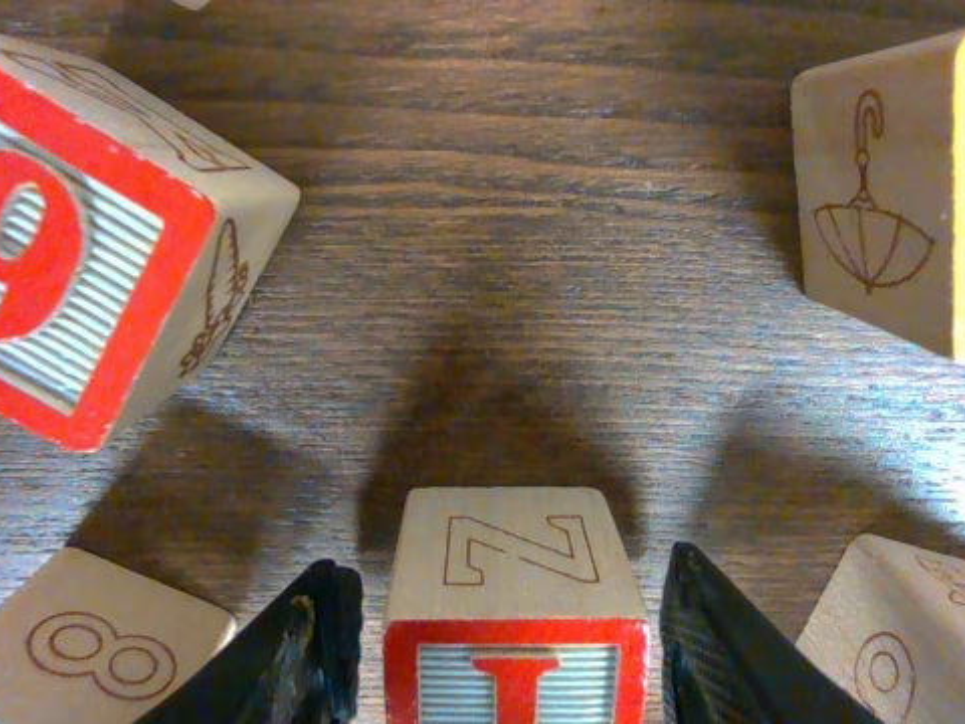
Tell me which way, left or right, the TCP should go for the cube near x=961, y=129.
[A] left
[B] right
[B] right

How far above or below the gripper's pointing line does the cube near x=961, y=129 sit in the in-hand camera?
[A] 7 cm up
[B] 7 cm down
[A] 7 cm up

